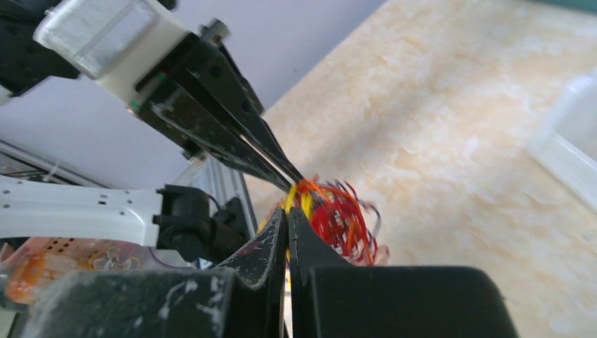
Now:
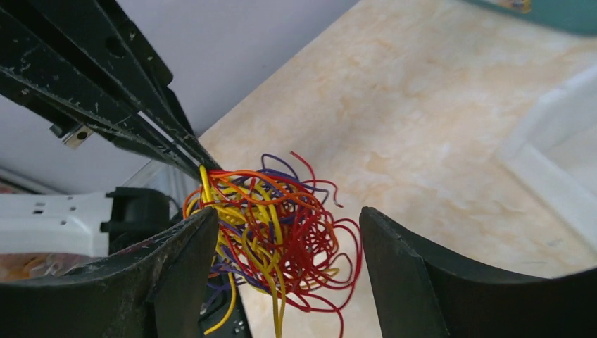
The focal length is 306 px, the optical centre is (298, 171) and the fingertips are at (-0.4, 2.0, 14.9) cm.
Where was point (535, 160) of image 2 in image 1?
[565, 151]
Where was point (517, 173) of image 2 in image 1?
[547, 165]
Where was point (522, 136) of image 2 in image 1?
[550, 126]
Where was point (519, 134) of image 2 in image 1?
[548, 124]
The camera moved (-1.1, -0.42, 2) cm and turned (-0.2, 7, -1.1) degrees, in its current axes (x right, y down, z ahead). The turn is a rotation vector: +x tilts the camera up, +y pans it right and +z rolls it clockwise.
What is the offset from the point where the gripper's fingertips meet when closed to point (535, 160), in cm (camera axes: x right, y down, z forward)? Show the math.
Same point in image 1: (565, 151)
Lens distortion: small
Corrected for the turn = (565, 151) rotated by (0.2, -7, 1.1) degrees = (506, 156)
Disparity in x = 506 - 535 = -29 px
Pixels from centre = 506 - 298 = 208 px
Depth = (focal length × move right - pixels from centre × move ahead) / disparity = (306 × (-1.1) - 208 × 2) / (-29) = (-336.6 - 416) / (-29) = -752.6 / (-29) = 26.0 cm
Right of the camera ≈ 20.5 cm
Down from the camera ≈ -0.9 cm
Offset = (right, down, depth) - fingertips = (20.5, -0.9, 26.0) - (-0.4, 2.0, 14.9) = (20.9, -2.9, 11.1) cm
If I closed now, would that point be between the fingertips? no
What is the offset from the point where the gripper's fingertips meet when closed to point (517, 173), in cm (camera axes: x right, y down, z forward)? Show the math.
Same point in image 1: (547, 165)
Lens distortion: small
Corrected for the turn = (547, 165) rotated by (0.2, -7, 1.1) degrees = (490, 169)
Disparity in x = 490 - 517 = -27 px
Pixels from centre = 490 - 298 = 192 px
Depth = (focal length × move right - pixels from centre × move ahead) / disparity = (306 × (-1.1) - 192 × 2) / (-27) = (-336.6 - 384) / (-27) = -720.6 / (-27) = 26.7 cm
Right of the camera ≈ 19.4 cm
Down from the camera ≈ 0.2 cm
Offset = (right, down, depth) - fingertips = (19.4, 0.2, 26.7) - (-0.4, 2.0, 14.9) = (19.8, -1.8, 11.8) cm
If I closed now, would that point be between the fingertips? no
